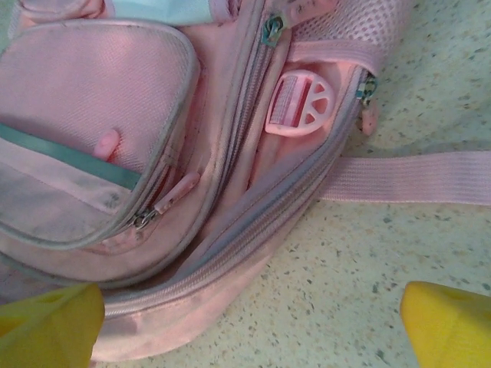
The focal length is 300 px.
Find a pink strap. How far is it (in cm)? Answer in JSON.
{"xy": [454, 176], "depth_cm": 14.2}
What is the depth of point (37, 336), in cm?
6.7
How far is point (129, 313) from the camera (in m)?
0.149
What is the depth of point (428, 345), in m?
0.081
